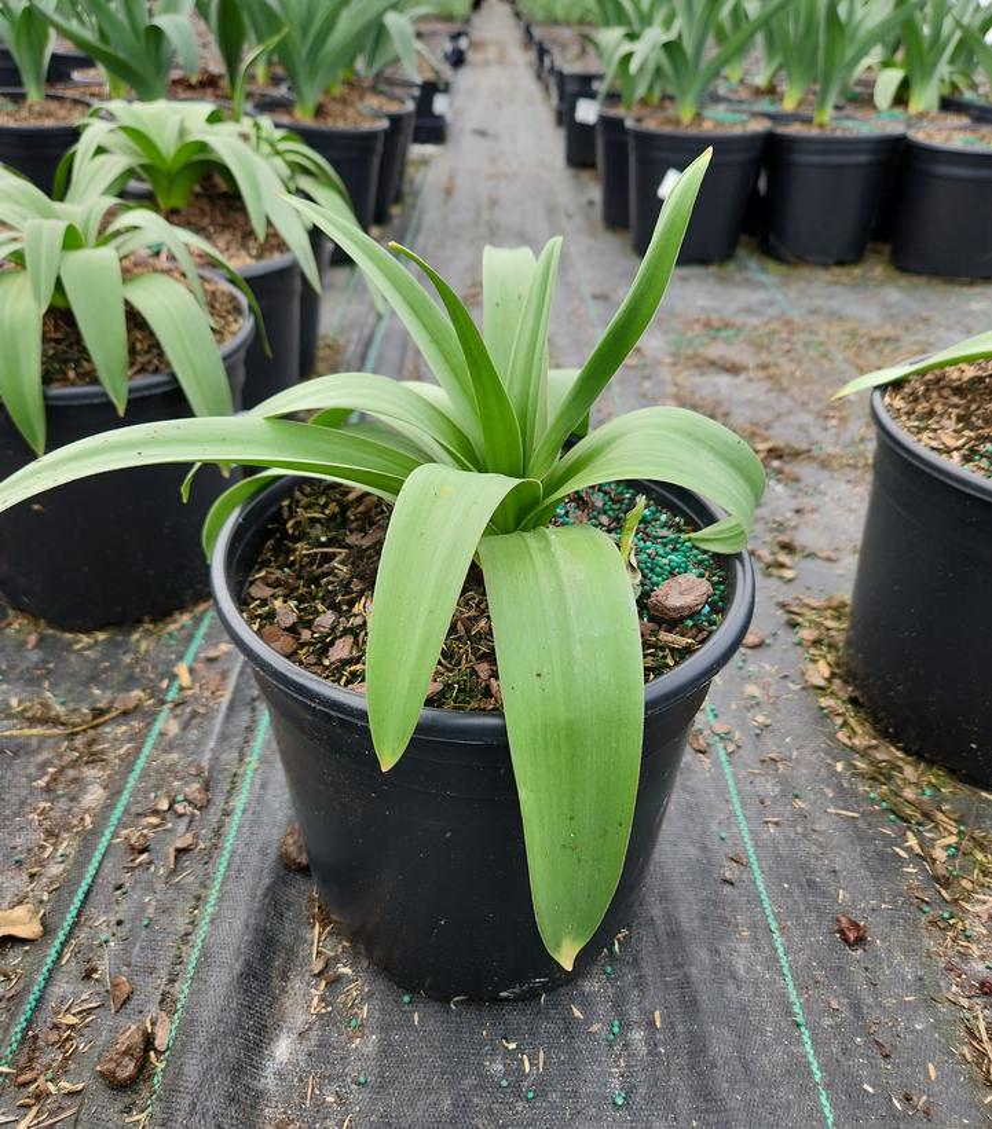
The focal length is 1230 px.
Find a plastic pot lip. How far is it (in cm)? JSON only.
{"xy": [458, 719], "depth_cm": 60.2}
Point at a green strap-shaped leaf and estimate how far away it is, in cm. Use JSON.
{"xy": [570, 717], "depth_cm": 56.8}
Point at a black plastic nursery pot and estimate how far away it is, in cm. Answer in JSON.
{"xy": [447, 801], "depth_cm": 64.5}
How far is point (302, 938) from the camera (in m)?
0.787
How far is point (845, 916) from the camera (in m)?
0.813
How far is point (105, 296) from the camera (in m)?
0.901
